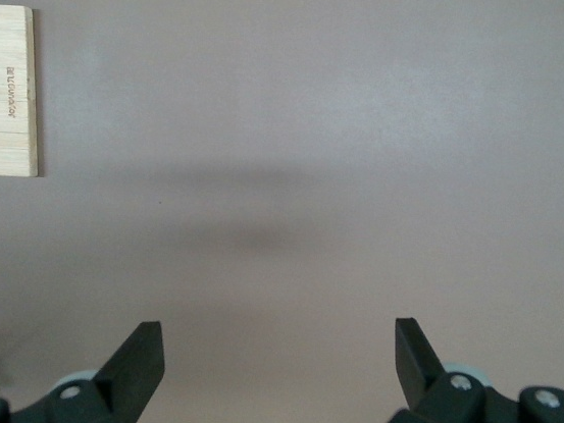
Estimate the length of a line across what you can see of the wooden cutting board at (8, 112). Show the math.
True span ≈ 23.2 cm
Endpoints: (8, 6), (8, 174)
Span in pixels = 174 - 6 = 168 px
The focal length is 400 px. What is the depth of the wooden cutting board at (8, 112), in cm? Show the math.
Depth = focal length · true span / span in pixels = 400 · 23.2 / 168 = 55.2 cm
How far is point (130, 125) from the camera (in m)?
0.560
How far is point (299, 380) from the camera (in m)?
0.593
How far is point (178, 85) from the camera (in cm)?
54.8
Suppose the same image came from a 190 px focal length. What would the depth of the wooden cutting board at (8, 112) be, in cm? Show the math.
Depth = focal length · true span / span in pixels = 190 · 23.2 / 168 = 26.2 cm
